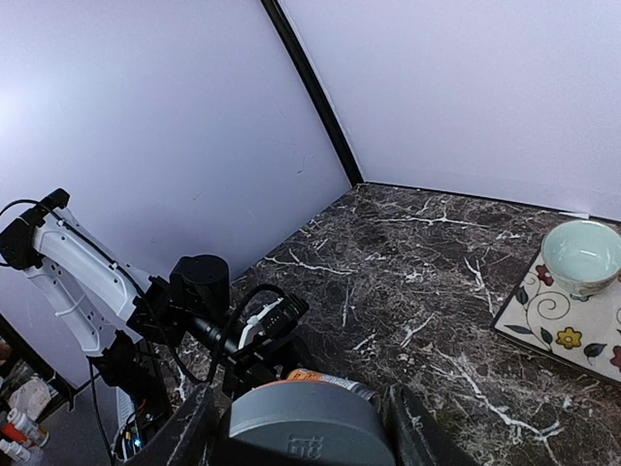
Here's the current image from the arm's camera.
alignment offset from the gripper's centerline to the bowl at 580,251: 14.6 inches right, 3.1 inches down
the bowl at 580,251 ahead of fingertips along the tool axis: 9.1 inches
